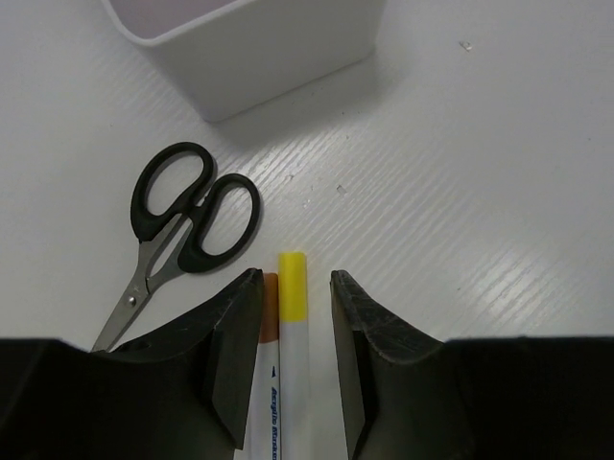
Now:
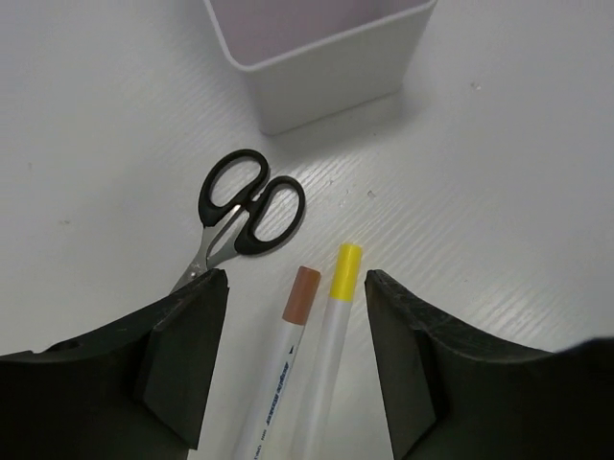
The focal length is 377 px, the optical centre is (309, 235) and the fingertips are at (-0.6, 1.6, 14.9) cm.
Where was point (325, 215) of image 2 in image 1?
[286, 218]
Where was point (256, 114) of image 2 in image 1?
[189, 99]
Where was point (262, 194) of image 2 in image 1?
[207, 197]
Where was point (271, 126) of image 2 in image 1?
[212, 113]
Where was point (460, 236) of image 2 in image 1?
[449, 234]
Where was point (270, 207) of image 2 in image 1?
[219, 212]
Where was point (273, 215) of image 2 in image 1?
[224, 221]
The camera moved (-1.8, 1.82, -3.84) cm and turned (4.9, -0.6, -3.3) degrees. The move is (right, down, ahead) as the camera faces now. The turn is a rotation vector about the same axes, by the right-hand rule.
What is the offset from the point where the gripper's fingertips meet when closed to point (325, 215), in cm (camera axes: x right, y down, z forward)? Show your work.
In image 1: (286, 218)
Lens distortion: small
With the camera's turn undone = (286, 218) rotated by (-4.9, 0.6, 3.3) degrees = (290, 249)
Shift in x = 290 - 325 = -35 px
Pixels from centre = 290 - 309 = -19 px
Depth = (focal length * move right - pixels from centre * move ahead) / shift = (377 * (-1.8) - (-19) * (-3.84)) / (-35) = (-678.6 - 72.96) / (-35) = -751.56 / (-35) = 21.5 cm
Right of the camera = (x - centre x) * depth / focal length = (325 - 309) * 21.5 / 377 = 0.9 cm
Down from the camera = (y - centre y) * depth / focal length = (215 - 235) * 21.5 / 377 = -1.1 cm
From the fingertips = (right, down, depth) - fingertips = (0.9, -1.1, 21.5) - (-0.6, 1.6, 14.9) = (1.5, -2.7, 6.6) cm
Between the fingers? no
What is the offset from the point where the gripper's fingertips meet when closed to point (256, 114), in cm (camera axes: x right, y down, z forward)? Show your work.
In image 1: (189, 99)
Lens distortion: small
With the camera's turn undone = (189, 99) rotated by (-4.9, 0.6, 3.3) degrees = (203, 128)
Shift in x = 203 - 256 = -53 px
Pixels from centre = 203 - 309 = -106 px
Depth = (focal length * move right - pixels from centre * move ahead) / shift = (377 * (-1.8) - (-106) * (-3.84)) / (-53) = (-678.6 - 407.04) / (-53) = -1085.64 / (-53) = 20.5 cm
Right of the camera = (x - centre x) * depth / focal length = (256 - 309) * 20.5 / 377 = -2.9 cm
Down from the camera = (y - centre y) * depth / focal length = (114 - 235) * 20.5 / 377 = -6.6 cm
From the fingertips = (right, down, depth) - fingertips = (-2.9, -6.6, 20.5) - (-0.6, 1.6, 14.9) = (-2.3, -8.2, 5.6) cm
Between the fingers? no
